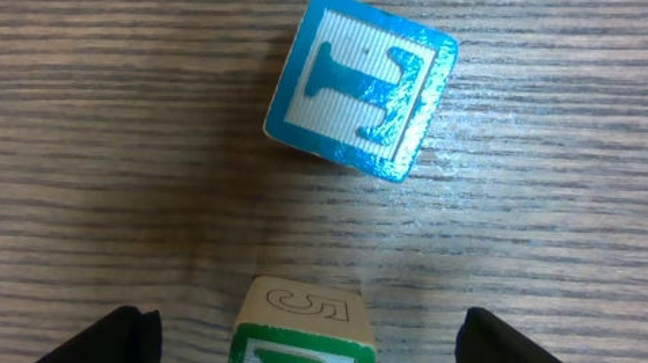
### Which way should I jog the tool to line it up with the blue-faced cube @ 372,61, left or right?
Right.

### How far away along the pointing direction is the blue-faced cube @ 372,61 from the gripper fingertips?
16 mm.

